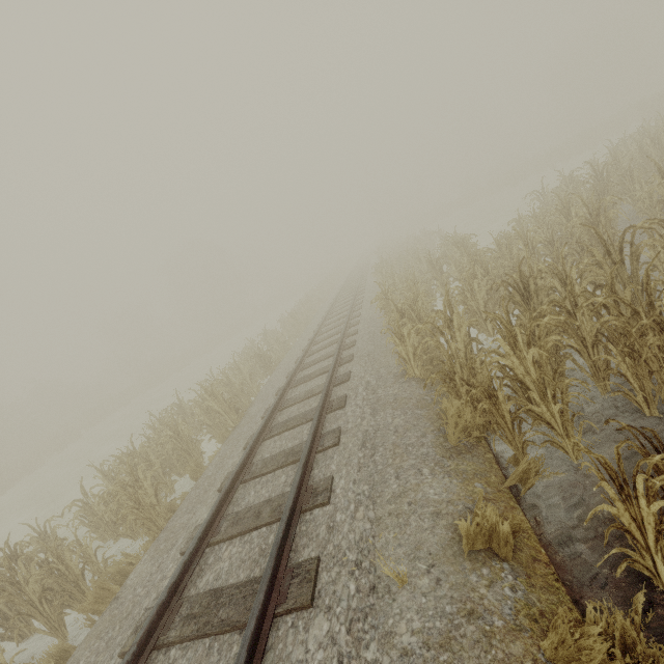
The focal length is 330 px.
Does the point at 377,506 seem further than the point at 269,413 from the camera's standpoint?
No

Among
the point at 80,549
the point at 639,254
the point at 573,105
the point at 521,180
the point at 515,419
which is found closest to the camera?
the point at 515,419

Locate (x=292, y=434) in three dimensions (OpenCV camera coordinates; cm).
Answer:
(-80, 205, 667)

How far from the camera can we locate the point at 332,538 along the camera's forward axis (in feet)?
12.1

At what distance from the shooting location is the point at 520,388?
4.52 m

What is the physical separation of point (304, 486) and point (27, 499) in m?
25.3

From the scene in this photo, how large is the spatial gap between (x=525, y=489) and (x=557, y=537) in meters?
0.54

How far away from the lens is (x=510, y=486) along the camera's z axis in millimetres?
3992

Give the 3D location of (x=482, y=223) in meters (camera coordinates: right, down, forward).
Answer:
(11.84, -8.51, 26.05)

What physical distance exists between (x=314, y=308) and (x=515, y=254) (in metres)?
17.6

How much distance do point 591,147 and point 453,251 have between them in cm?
3020

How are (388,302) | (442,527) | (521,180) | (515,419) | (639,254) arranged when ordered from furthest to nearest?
(521,180)
(388,302)
(639,254)
(515,419)
(442,527)

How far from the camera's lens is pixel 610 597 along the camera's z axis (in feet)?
8.79

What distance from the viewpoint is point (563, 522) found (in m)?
3.37

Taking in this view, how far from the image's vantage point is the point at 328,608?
9.87ft

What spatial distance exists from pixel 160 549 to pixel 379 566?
14.0 ft

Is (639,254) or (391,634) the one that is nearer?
(391,634)

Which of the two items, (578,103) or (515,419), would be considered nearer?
(515,419)

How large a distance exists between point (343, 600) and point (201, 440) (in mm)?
8685

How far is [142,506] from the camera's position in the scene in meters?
6.38

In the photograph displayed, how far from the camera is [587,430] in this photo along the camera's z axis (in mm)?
4207
